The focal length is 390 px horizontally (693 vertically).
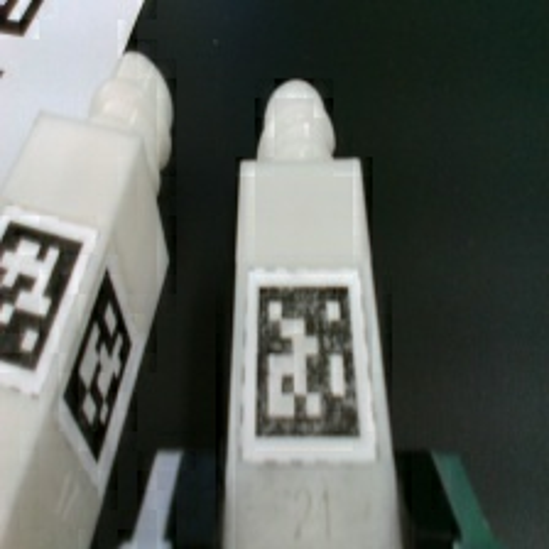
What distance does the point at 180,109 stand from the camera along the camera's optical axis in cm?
14.9

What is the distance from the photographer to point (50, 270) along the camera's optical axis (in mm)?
86

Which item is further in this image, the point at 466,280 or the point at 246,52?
the point at 246,52

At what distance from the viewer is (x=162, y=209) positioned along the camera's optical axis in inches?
5.16

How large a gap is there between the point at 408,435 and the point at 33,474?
8.6cm

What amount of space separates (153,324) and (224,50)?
0.079m

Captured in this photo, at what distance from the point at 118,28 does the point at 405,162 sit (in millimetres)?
124

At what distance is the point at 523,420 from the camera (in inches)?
4.09

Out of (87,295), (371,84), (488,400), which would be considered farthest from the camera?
(371,84)

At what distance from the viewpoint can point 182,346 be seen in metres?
0.112

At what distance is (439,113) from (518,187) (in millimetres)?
31

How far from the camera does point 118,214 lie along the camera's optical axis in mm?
94

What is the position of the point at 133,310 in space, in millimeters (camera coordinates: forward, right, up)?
(104, -39, -6)

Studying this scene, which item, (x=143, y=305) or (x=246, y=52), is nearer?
(x=143, y=305)

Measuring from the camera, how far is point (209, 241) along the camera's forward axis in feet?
0.414

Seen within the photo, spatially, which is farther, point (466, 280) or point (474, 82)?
point (474, 82)

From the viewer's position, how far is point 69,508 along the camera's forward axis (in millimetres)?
84

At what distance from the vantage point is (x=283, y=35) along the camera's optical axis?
0.544 ft

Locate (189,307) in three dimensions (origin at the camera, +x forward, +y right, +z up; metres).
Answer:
(0.117, -0.027, -0.006)

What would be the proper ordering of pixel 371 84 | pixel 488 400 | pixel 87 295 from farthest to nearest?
pixel 371 84 → pixel 488 400 → pixel 87 295

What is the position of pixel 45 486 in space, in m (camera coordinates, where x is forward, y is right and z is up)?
(0.076, -0.046, -0.024)

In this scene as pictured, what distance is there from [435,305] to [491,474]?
30 mm
